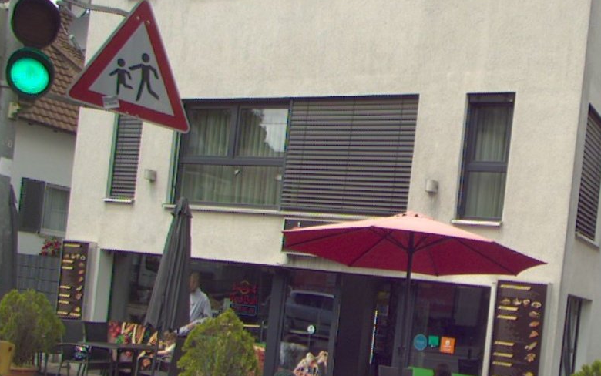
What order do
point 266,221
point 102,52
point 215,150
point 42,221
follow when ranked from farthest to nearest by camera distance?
point 42,221 → point 215,150 → point 266,221 → point 102,52

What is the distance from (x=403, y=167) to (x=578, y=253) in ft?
8.84

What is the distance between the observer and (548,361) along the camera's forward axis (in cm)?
889

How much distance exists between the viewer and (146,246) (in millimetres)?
13109

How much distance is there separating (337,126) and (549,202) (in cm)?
350

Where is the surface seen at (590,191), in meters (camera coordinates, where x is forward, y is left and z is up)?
(10.35, -4.08, 0.00)

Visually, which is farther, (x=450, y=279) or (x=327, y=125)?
(x=327, y=125)

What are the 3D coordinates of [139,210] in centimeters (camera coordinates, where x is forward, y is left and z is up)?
(1335, 261, -41)

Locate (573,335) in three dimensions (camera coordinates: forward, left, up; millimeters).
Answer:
(10513, -3970, -2023)

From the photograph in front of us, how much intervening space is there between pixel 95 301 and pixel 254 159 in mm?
3844

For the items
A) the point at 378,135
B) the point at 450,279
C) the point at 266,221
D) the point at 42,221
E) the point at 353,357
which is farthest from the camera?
the point at 42,221

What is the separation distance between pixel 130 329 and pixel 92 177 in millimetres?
2606

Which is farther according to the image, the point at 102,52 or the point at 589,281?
the point at 589,281

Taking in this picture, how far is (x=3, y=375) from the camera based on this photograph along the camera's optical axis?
4.79 metres

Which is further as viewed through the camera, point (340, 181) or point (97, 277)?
point (97, 277)

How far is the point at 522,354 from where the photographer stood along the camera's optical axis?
8.99m

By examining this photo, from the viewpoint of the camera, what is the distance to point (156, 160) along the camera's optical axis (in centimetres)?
1330

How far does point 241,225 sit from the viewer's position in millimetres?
12059

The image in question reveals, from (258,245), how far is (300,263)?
84cm

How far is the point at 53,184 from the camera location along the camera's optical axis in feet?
72.5

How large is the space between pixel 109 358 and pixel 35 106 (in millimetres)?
7076

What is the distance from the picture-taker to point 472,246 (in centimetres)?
807

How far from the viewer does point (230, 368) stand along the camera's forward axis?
23.5ft
